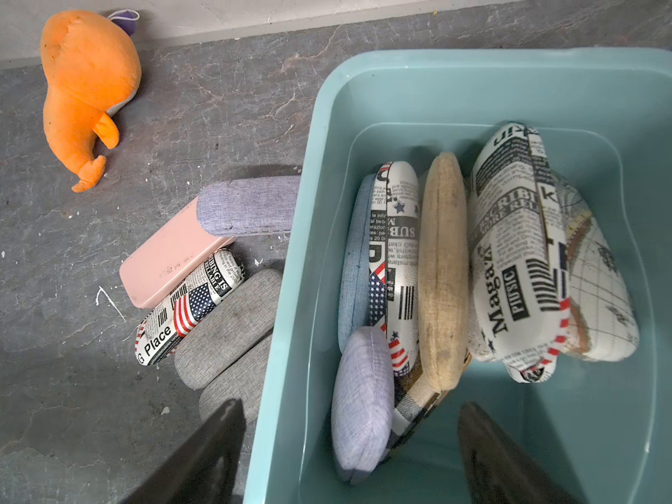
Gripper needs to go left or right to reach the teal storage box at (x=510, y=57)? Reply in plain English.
Relative to the gripper, the teal storage box at (x=510, y=57) is on the right.
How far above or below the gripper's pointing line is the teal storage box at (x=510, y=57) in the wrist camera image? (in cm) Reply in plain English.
For the arm to point straight at the teal storage box at (x=510, y=57), its up/down shift in the gripper's own frame is 11.0 centimeters up.
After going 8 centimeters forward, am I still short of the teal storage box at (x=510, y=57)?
yes
